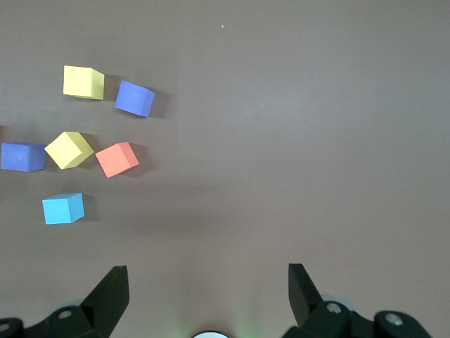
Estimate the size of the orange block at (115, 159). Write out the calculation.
Real size ≈ 7.7 cm
Edge pixels: (101, 166), (132, 151)
Apparent size = sqrt((132 - 101)^2 + (166 - 151)^2) = 34 px
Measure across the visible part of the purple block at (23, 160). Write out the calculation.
Real size ≈ 6.5 cm
Edge pixels: (23, 142), (23, 171)
Apparent size = 171 - 142 = 29 px
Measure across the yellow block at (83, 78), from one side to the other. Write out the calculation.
Real size ≈ 6.3 cm
Edge pixels: (82, 97), (85, 67)
Apparent size = sqrt((85 - 82)^2 + (97 - 67)^2) = 30 px
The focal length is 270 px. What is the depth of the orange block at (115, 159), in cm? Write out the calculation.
Distance from the camera = focal length * real size / apparent size = 270 * 7.7 / 34 = 61.1 cm
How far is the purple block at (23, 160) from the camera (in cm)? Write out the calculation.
Distance from the camera = focal length * real size / apparent size = 270 * 6.5 / 29 = 60.5 cm
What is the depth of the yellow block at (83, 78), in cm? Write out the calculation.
Distance from the camera = focal length * real size / apparent size = 270 * 6.3 / 30 = 56.7 cm
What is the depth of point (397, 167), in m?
0.663
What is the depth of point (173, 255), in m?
0.697
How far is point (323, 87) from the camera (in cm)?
64.3
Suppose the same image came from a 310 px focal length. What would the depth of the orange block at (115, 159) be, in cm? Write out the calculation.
Distance from the camera = focal length * real size / apparent size = 310 * 7.7 / 34 = 70.2 cm
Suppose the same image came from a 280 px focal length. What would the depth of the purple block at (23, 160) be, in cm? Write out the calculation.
Distance from the camera = focal length * real size / apparent size = 280 * 6.5 / 29 = 62.8 cm
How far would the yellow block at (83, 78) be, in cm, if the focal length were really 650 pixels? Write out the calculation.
Distance from the camera = focal length * real size / apparent size = 650 * 6.3 / 30 = 136.5 cm
